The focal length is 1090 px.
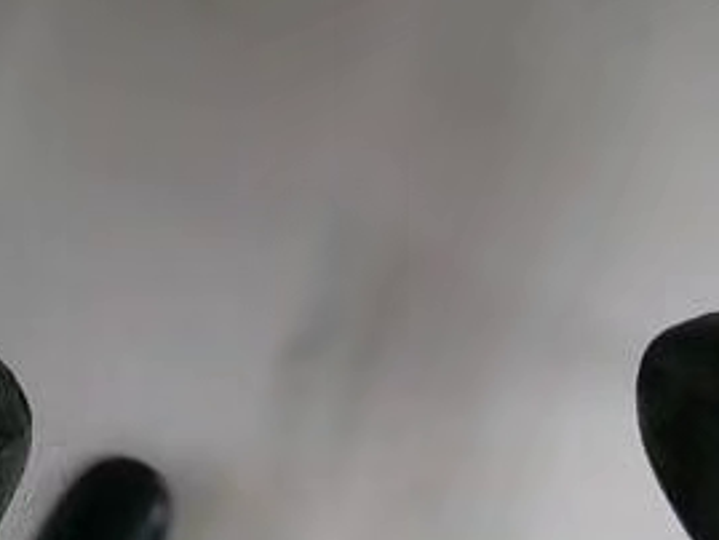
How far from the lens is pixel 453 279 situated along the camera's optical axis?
2.097 feet

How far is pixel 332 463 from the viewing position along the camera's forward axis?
2.033 ft

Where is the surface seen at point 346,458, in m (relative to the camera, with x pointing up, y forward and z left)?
(-0.108, 0.621, 0.009)

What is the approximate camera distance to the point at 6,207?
1.988 feet

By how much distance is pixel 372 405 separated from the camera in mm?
626

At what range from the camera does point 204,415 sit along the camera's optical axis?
61.1 centimetres

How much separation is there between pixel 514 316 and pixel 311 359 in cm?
12.1

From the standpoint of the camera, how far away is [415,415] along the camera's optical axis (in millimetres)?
629

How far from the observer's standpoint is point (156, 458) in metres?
0.603

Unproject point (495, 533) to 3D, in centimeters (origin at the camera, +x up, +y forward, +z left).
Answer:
(-15.1, 63.0, -7.6)

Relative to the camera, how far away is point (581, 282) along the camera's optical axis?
64.9 cm

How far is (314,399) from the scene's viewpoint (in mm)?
622

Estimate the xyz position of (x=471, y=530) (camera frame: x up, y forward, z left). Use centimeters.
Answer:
(-14.9, 62.8, -6.2)
